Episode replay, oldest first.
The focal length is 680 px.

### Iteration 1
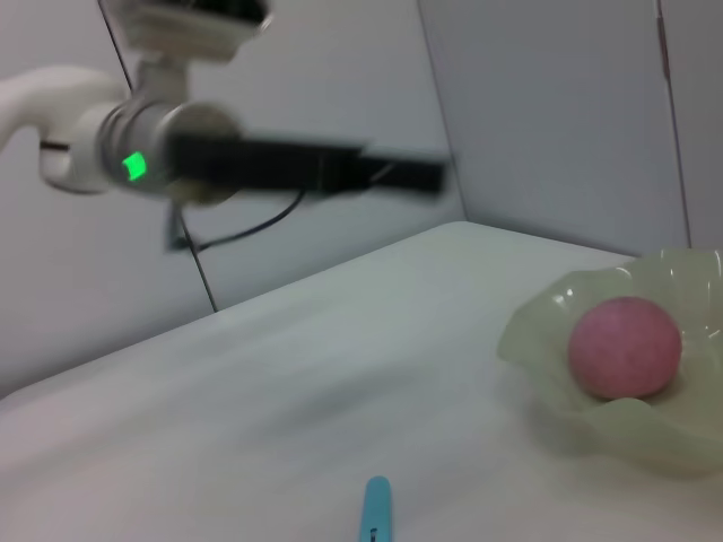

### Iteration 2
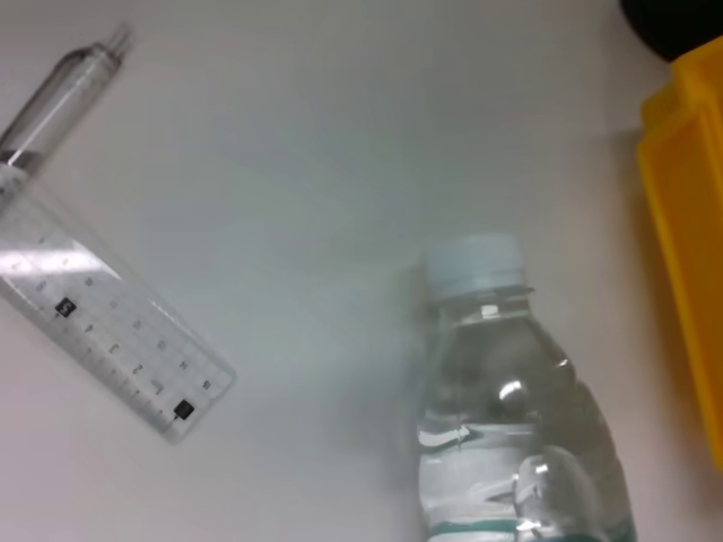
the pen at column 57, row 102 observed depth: 231mm.
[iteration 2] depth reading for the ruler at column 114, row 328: 226mm.
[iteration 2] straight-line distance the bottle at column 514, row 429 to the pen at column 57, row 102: 182mm.
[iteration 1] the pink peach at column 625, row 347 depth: 413mm.
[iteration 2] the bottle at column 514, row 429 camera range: 205mm.
